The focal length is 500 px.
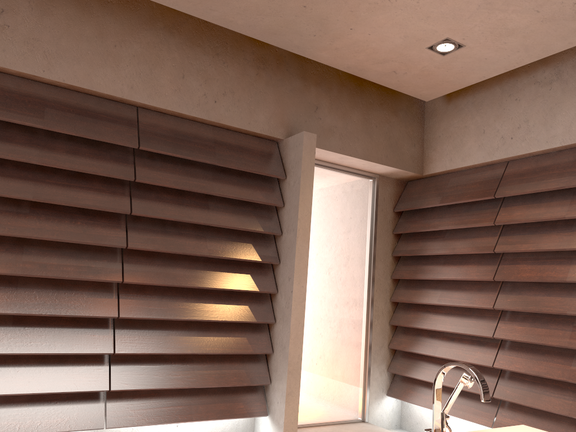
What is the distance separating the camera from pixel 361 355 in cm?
399

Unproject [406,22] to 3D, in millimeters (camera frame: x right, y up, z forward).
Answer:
(663, 1083, 2795)

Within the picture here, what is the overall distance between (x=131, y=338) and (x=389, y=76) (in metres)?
2.39

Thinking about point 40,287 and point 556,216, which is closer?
point 40,287

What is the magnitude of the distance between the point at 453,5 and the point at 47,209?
2378 millimetres

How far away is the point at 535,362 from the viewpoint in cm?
306

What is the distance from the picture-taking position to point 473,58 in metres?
3.15

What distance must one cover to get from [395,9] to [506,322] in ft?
6.87

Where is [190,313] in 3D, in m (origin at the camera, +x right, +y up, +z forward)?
(-0.57, -0.57, 2.91)

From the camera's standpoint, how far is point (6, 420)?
7.85 feet

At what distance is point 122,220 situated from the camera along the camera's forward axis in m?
2.82

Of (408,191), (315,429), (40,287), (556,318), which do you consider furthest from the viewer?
(408,191)

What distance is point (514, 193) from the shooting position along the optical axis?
3.31m

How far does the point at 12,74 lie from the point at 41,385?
162 centimetres

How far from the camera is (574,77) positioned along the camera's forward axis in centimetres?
315

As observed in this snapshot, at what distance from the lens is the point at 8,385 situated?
240 cm

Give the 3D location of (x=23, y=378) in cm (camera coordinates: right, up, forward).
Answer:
(-130, -80, 245)

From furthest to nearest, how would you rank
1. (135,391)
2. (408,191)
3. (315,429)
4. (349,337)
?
(408,191)
(349,337)
(315,429)
(135,391)

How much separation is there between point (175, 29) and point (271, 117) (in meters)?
0.82

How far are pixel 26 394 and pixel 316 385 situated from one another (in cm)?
202

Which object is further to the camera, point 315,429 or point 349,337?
point 349,337

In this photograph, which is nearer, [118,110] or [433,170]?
[118,110]

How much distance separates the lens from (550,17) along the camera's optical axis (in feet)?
8.69
